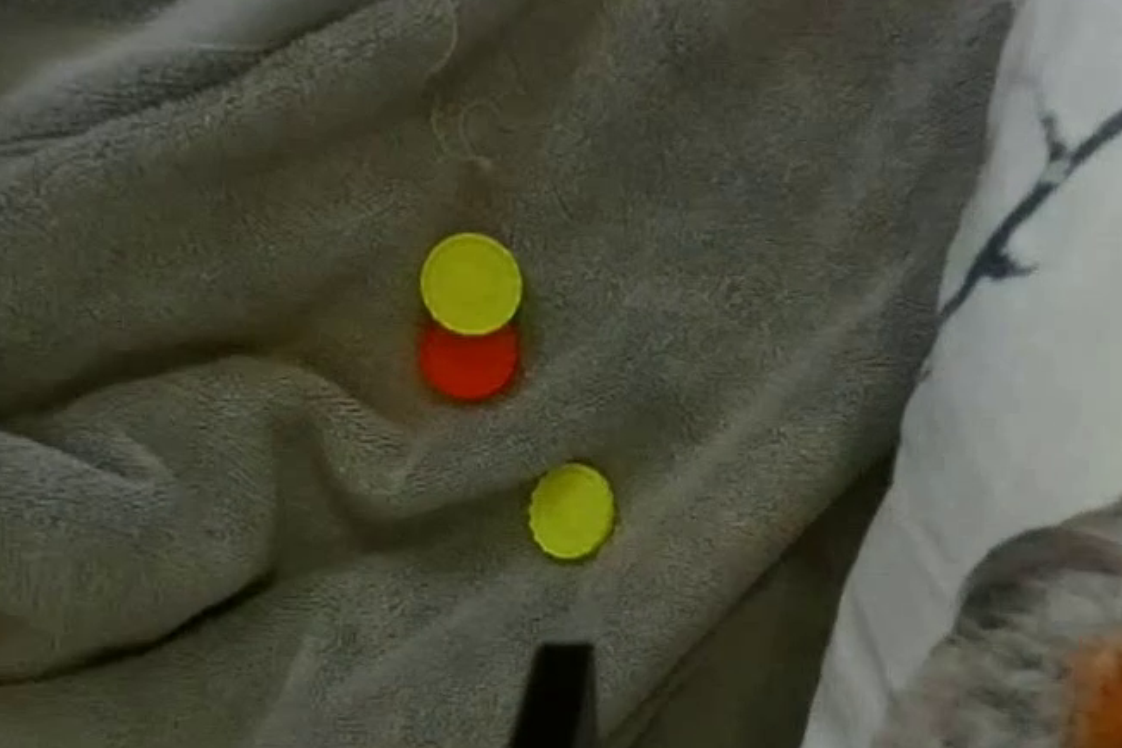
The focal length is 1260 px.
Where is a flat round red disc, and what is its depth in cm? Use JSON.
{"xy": [469, 364], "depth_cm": 41.0}
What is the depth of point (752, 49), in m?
0.374
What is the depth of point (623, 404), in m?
0.407
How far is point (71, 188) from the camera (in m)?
0.359
